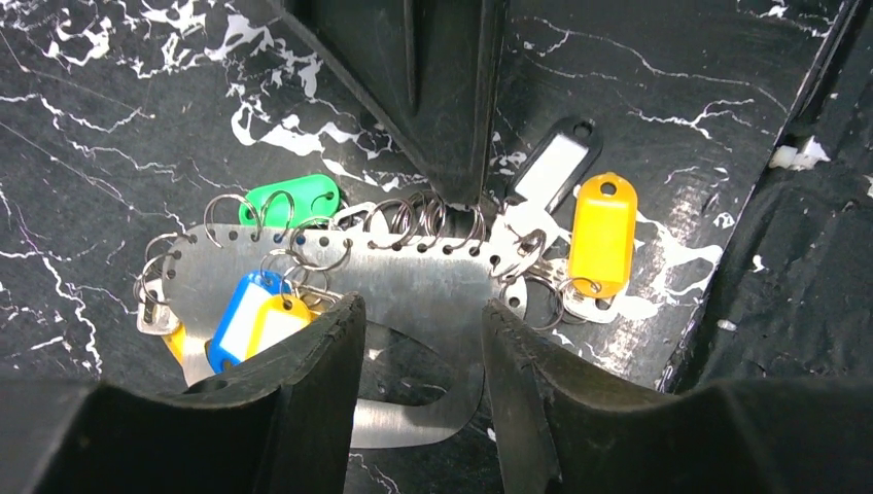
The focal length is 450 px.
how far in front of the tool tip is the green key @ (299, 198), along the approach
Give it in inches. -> 2.3
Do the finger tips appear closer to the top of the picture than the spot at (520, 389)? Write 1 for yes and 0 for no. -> 1
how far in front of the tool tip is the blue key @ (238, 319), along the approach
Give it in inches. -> 0.3
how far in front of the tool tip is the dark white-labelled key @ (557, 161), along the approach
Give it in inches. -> 2.4
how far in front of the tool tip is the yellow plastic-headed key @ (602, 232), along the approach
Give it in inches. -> 1.2
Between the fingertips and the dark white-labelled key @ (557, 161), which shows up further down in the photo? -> the fingertips
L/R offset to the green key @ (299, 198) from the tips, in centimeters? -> left: 5.4
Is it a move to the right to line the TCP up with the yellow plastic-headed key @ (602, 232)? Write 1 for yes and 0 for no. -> 1
